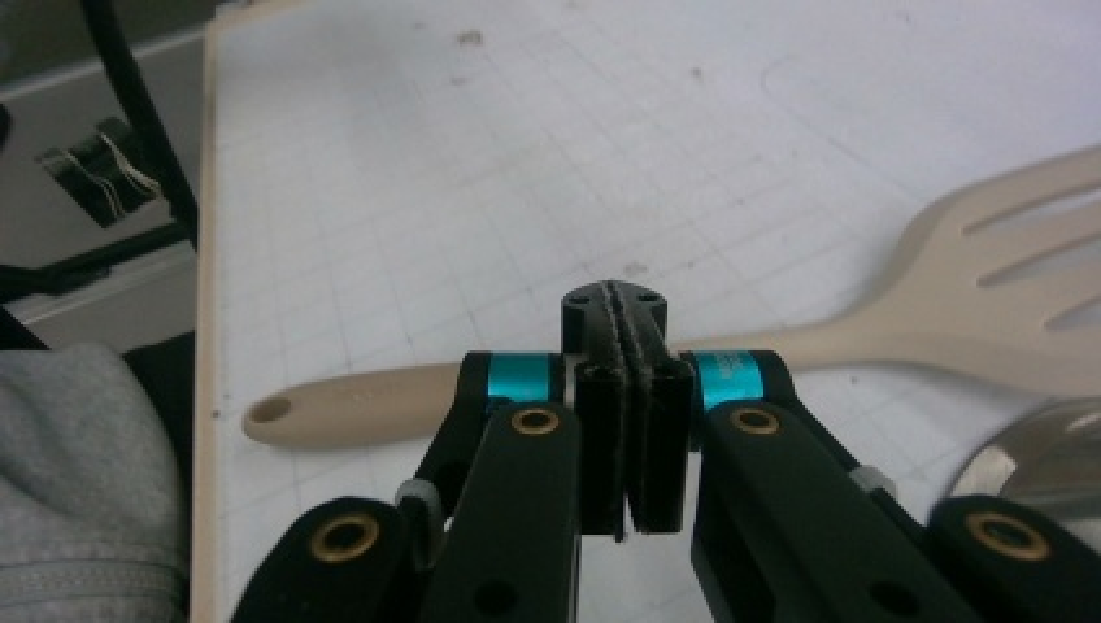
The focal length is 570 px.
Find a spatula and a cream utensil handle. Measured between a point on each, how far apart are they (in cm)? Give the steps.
Spatula: at (956, 317), depth ≈ 16.0 cm
Cream utensil handle: at (388, 406), depth ≈ 17.4 cm
Gap in the image plane ≈ 16.8 cm
Depth gap = 17.4 - 16.0 = 1.4 cm
Distance = sqrt(gap in the image plane^2 + depth gap^2) = sqrt(16.8^2 + 1.4^2) = 16.9 cm
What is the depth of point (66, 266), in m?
1.35
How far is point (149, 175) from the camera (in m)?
1.51
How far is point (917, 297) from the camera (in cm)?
16.8
